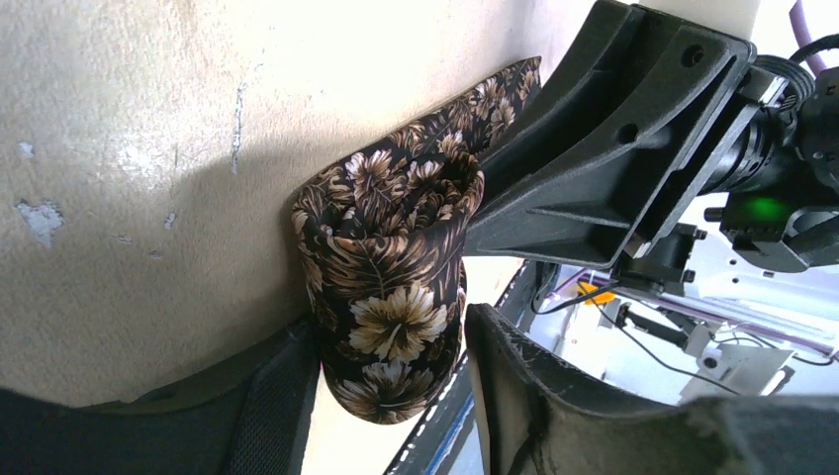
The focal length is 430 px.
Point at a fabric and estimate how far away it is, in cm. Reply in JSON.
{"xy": [383, 210], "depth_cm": 15.0}
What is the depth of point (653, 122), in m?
0.153
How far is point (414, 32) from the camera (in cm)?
15.4
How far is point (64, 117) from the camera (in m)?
0.073
